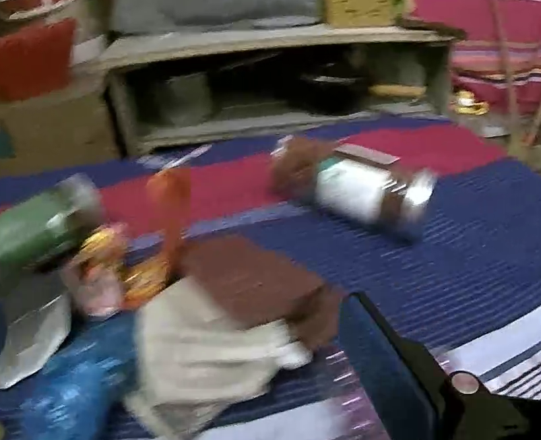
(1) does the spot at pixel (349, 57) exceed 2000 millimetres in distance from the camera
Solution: Nope
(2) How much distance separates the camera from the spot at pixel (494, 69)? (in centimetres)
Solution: Somewhere near 126.9 centimetres.
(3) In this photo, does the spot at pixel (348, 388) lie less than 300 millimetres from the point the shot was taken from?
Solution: Yep
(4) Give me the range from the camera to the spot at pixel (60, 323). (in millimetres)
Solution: Somewhere near 233 millimetres.
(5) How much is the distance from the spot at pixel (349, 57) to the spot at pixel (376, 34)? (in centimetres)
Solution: Best guess: 22.1 centimetres.
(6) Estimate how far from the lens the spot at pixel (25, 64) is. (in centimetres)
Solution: 59.9 centimetres or so.
